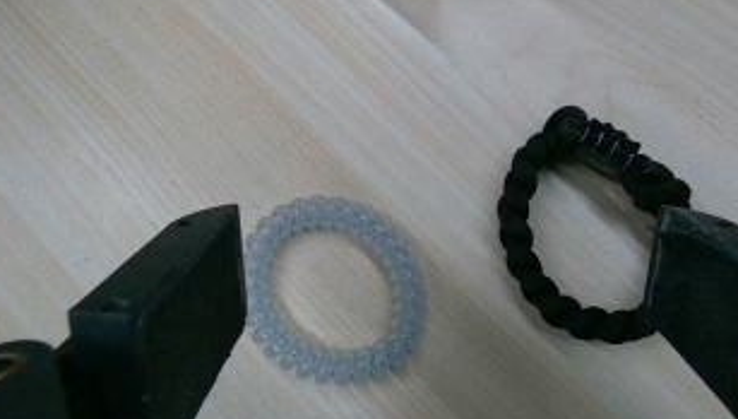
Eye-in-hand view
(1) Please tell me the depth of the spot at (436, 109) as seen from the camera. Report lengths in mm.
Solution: The camera is separated from the spot at (436, 109) by 151 mm.
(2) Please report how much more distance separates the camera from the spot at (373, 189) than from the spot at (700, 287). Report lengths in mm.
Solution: The range offset of the spot at (373, 189) beyond the spot at (700, 287) is 74 mm.
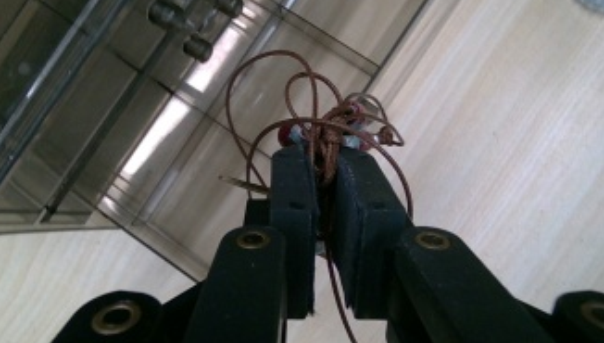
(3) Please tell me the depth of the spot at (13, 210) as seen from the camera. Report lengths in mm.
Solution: The camera is separated from the spot at (13, 210) by 148 mm.
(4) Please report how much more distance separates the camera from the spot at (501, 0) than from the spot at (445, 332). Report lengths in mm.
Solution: The range offset of the spot at (501, 0) beyond the spot at (445, 332) is 171 mm.
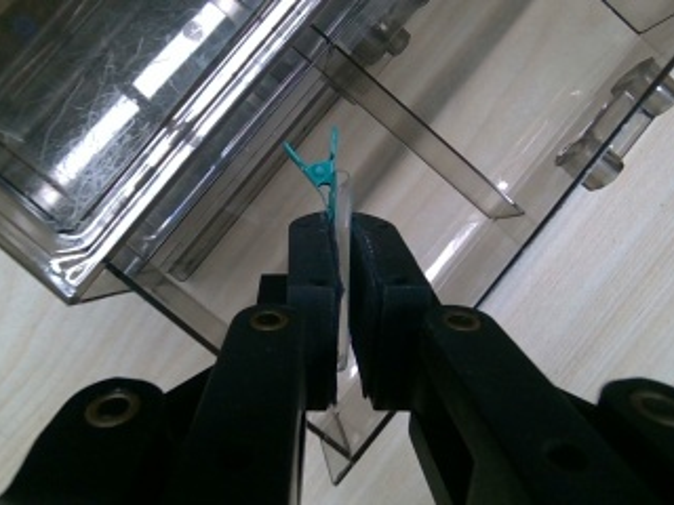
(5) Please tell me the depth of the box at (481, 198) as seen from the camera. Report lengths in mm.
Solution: The camera is separated from the box at (481, 198) by 209 mm.
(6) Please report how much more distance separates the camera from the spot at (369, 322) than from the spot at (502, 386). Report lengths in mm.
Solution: The range offset of the spot at (369, 322) beyond the spot at (502, 386) is 24 mm.
